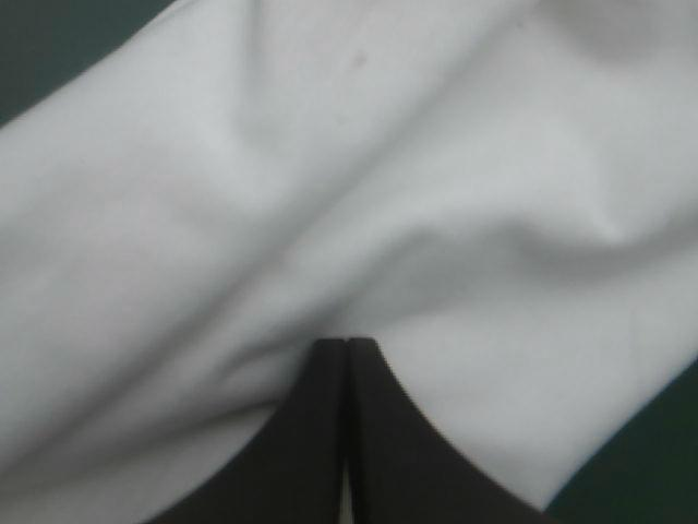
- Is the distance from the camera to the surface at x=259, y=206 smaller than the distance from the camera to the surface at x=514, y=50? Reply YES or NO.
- YES
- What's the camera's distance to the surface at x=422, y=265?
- About 0.122 m from the camera.
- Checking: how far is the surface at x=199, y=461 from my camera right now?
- It's about 0.119 m away.
